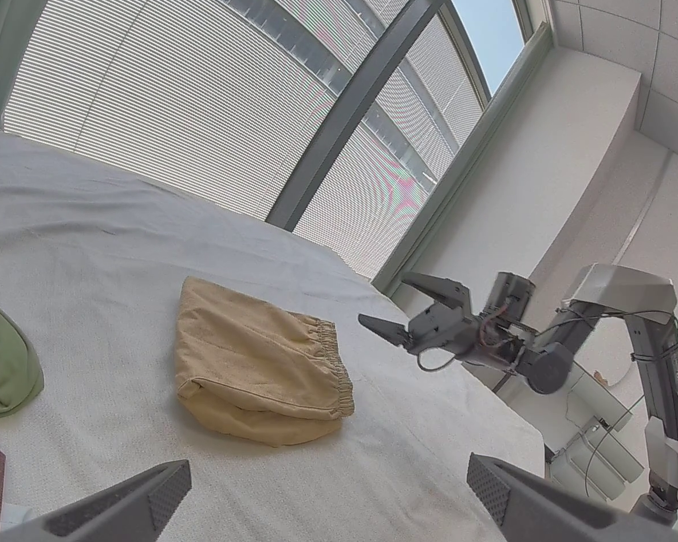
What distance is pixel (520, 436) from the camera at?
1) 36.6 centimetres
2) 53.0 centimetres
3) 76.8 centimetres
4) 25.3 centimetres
3

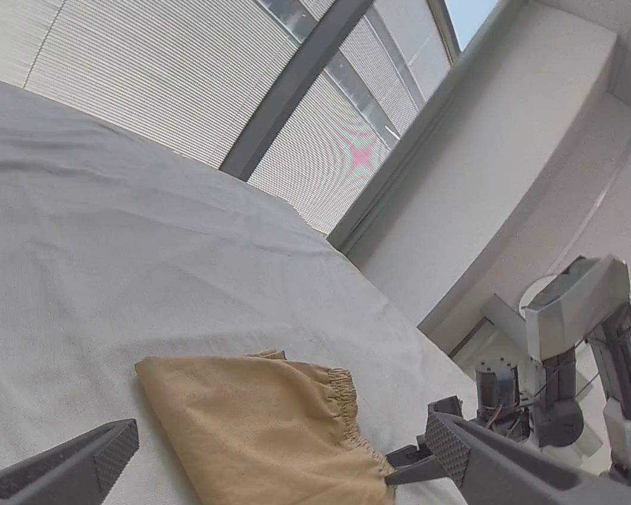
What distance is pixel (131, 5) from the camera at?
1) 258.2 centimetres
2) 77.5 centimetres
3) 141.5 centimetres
2

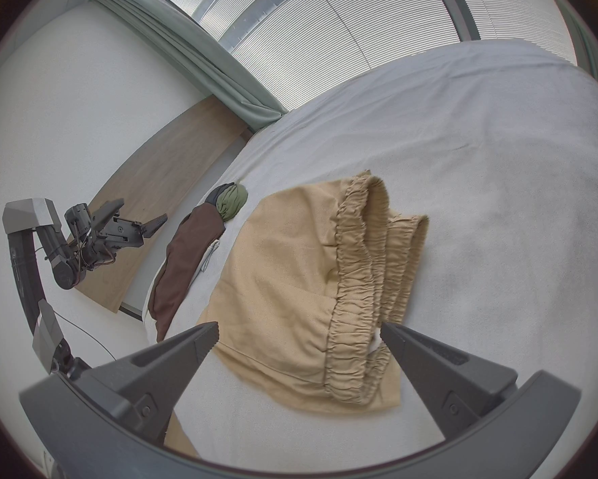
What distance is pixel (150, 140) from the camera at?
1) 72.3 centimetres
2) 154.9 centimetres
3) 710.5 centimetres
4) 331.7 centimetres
1

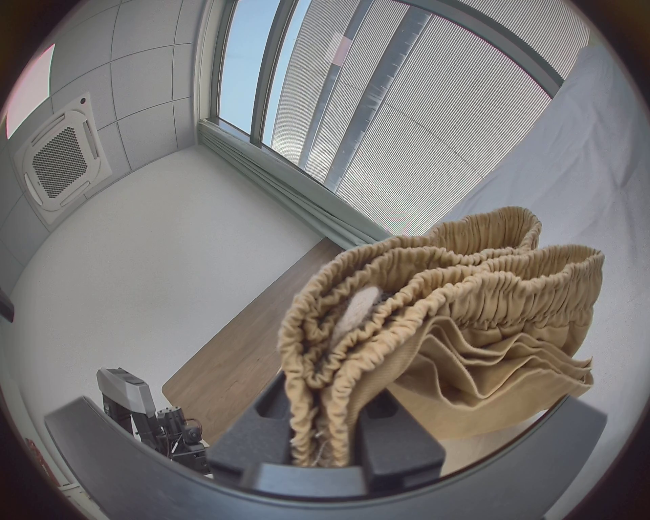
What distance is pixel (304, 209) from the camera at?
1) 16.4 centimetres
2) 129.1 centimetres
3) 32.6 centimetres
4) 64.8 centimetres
2

